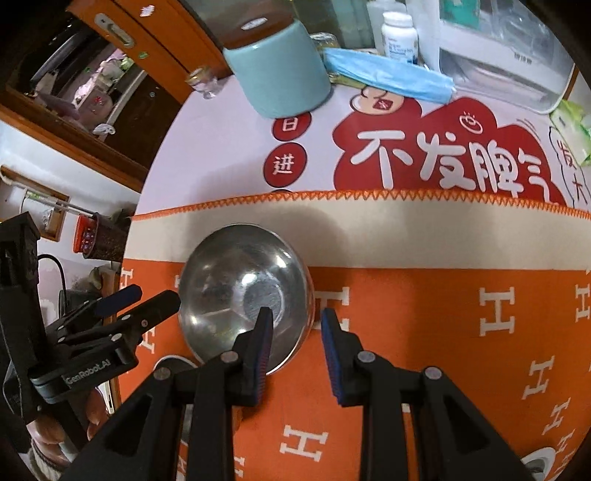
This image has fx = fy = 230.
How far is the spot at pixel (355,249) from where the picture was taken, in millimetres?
204 millimetres
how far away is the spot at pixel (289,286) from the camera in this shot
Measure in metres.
0.170 metres
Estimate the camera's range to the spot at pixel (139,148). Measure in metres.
0.887 metres
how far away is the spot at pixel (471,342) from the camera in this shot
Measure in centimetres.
14.8 centimetres
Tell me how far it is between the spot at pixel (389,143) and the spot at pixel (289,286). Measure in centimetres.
18.9 centimetres
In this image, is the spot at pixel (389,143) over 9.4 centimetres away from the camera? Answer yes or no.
yes
